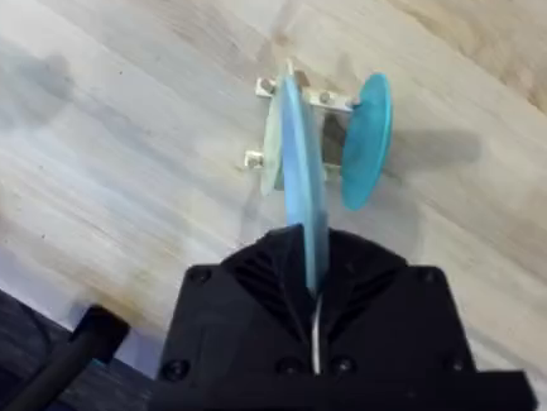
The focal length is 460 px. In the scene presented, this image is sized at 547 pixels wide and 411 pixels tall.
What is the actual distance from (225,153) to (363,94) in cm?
14.6

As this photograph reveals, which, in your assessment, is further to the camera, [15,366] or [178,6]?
[15,366]

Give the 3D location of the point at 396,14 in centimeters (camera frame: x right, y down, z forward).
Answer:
(11.6, -18.0, 42.8)

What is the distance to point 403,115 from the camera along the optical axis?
44.1 cm

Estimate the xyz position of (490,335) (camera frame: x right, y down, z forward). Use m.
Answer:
(0.228, 0.137, 0.470)

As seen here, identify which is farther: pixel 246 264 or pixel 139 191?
pixel 139 191

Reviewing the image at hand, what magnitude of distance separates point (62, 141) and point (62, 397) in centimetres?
128.9

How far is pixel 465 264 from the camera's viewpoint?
0.460 meters

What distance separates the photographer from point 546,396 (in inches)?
18.71

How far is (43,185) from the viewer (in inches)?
18.76

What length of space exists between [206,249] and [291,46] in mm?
217

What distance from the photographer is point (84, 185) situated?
0.474 m

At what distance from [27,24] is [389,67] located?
0.344 m

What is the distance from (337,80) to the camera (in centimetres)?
44.1

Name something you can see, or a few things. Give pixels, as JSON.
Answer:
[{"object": "dish rack", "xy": [278, 128]}]

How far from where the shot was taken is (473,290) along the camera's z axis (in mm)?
463

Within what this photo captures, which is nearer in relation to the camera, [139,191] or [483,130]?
[483,130]

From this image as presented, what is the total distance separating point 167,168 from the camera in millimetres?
466
